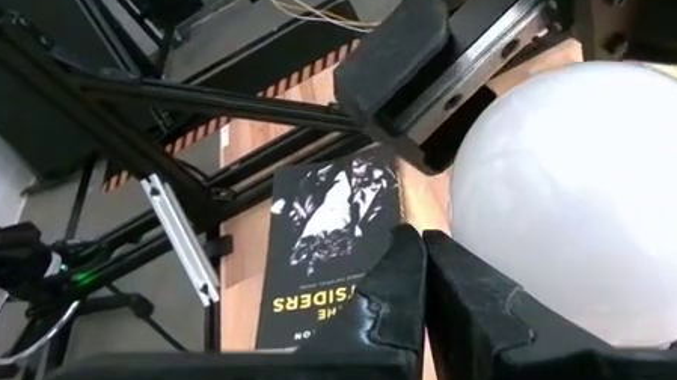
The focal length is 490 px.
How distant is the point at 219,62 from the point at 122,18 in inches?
24.52

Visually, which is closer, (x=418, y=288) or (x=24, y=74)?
(x=418, y=288)

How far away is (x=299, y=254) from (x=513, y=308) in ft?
1.392

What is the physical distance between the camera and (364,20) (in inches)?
91.78

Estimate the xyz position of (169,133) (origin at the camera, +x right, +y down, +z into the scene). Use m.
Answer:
(-0.812, -0.276, 2.428)

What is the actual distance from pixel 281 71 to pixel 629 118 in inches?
99.53

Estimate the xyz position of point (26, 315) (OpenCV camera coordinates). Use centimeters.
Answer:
(-117.8, 47.5, 196.8)

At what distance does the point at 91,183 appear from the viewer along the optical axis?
105.52 inches

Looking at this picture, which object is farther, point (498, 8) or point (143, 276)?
point (143, 276)

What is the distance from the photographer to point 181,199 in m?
0.574

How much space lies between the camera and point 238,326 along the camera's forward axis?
50.4 cm

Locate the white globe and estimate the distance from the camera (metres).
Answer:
(609,201), 0.091 metres

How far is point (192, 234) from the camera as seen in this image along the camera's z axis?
0.556 meters

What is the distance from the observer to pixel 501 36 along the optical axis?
0.387 ft

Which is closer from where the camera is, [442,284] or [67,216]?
[442,284]

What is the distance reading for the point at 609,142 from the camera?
0.093 metres

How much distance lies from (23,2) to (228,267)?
2177 mm

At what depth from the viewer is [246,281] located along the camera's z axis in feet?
1.758
